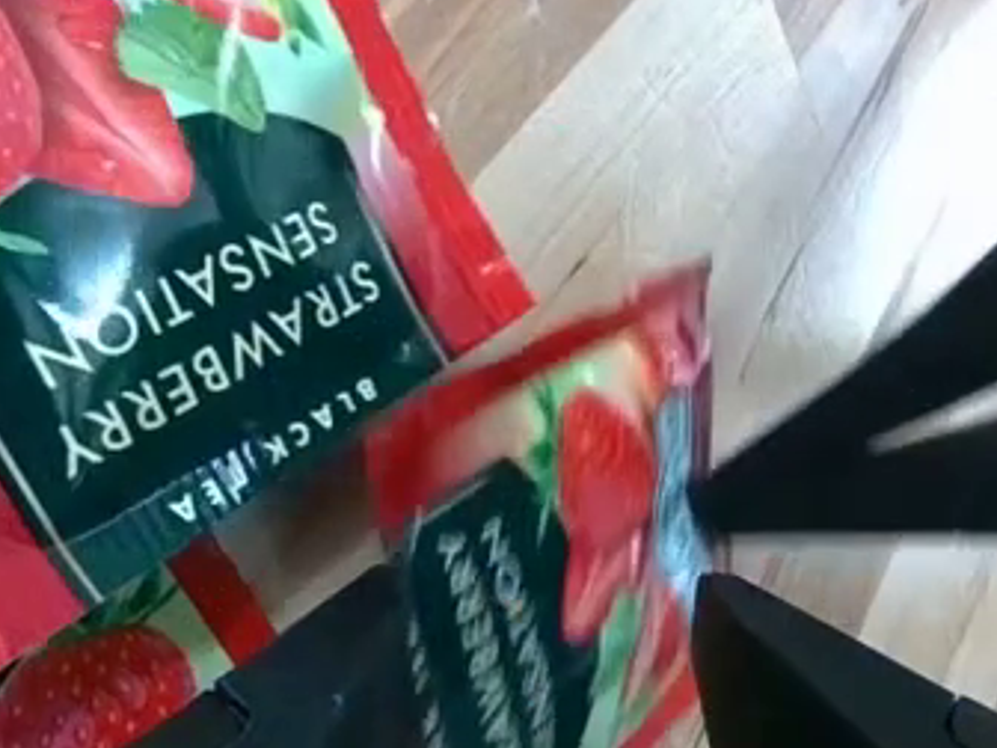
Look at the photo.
<question>If a pointer landed on the small strawberry sachet near (538, 458) when it was meant for the strawberry tea sachet near (16, 173), which direction would correct it, right or left?
A. right
B. left</question>
<answer>B</answer>
<question>Which has fewer pixel columns between it and the image's right edge: the small strawberry sachet near (538, 458) or the strawberry tea sachet near (16, 173)?
A. the strawberry tea sachet
B. the small strawberry sachet</question>
<answer>B</answer>
<question>With one ping from a sonar on the camera, would it pick up the echo off the strawberry tea sachet near (16, 173) after the one off the small strawberry sachet near (538, 458)?
A. no
B. yes</question>
<answer>A</answer>
